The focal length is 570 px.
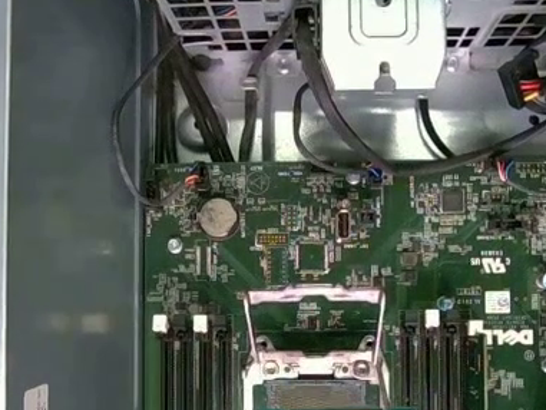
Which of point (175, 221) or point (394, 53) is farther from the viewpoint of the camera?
point (175, 221)

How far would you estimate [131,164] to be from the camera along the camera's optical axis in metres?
0.293

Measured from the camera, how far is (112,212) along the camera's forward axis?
26.8cm

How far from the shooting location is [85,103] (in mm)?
239

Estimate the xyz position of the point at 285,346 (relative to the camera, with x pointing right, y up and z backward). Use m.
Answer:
(0.007, -0.074, -0.291)

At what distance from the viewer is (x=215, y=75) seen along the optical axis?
33.3cm

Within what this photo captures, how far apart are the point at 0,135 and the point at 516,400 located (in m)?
0.260

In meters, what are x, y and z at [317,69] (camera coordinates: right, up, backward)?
(0.018, 0.054, -0.235)

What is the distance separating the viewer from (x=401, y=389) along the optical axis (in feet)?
0.918

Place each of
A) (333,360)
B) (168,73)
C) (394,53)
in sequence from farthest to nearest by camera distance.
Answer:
(168,73)
(333,360)
(394,53)

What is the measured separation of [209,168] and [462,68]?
150 mm

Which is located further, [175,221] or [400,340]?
[175,221]

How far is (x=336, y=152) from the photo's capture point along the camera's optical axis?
31.5 centimetres

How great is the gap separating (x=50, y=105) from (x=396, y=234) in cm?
17.5

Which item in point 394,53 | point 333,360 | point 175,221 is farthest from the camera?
point 175,221

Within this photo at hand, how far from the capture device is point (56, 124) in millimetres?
208

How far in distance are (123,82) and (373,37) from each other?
12.8cm

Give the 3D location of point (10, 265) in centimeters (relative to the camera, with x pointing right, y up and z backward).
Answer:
(-7.2, -1.7, -15.8)

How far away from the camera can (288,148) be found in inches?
12.64

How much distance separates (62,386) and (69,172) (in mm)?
80

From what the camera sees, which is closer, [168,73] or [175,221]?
[175,221]

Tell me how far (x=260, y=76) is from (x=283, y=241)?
0.315ft

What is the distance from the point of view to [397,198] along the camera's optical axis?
0.977 feet
